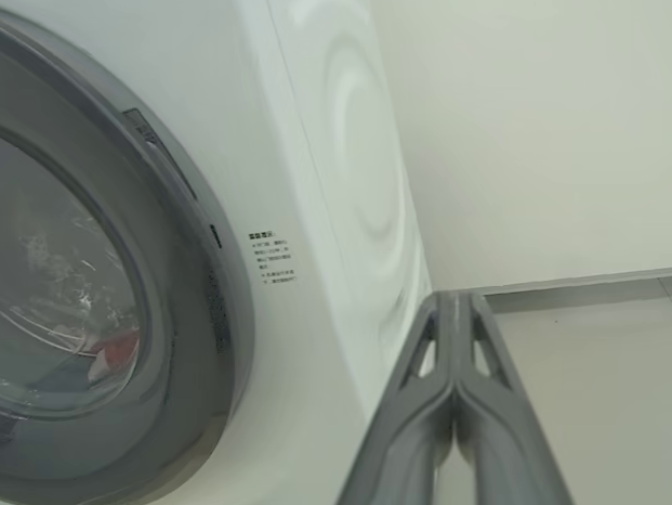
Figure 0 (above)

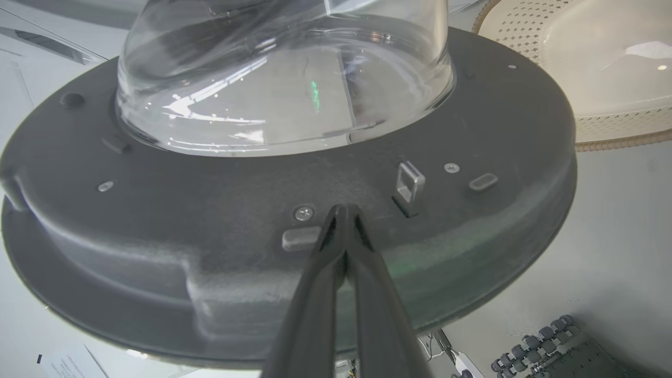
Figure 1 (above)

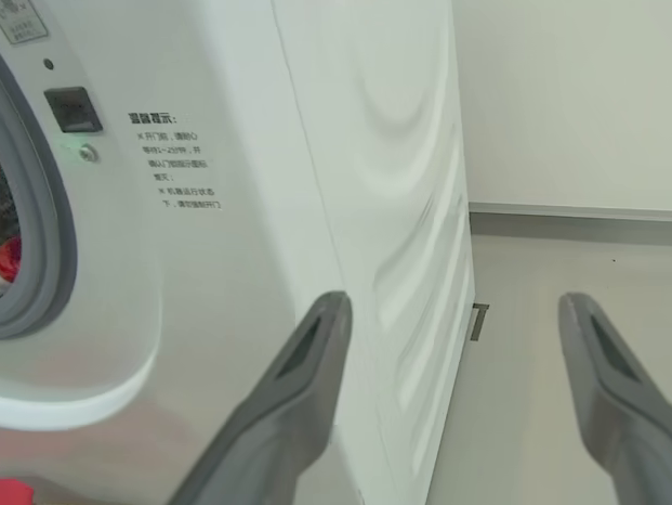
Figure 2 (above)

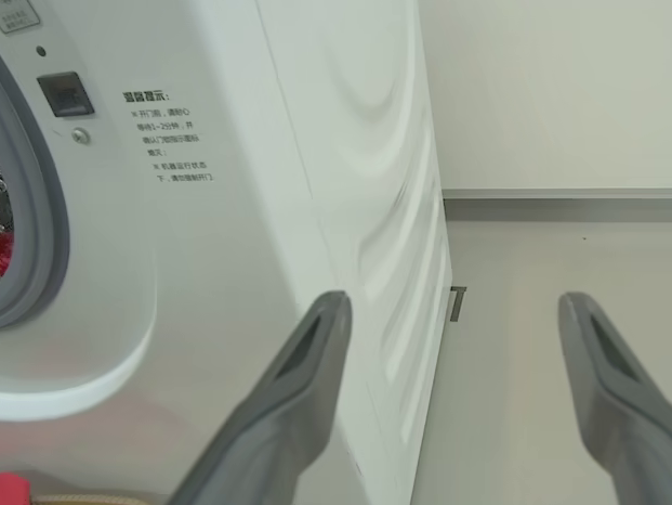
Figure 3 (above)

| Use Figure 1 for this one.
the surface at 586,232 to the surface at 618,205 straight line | 2.7 inches |
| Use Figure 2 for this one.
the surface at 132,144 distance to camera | 10.2 inches |
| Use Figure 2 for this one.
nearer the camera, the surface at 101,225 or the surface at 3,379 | The surface at 101,225 |
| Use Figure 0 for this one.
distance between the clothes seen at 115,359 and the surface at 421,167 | 24.5 inches |
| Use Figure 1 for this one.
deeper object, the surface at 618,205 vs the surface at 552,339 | The surface at 552,339 |
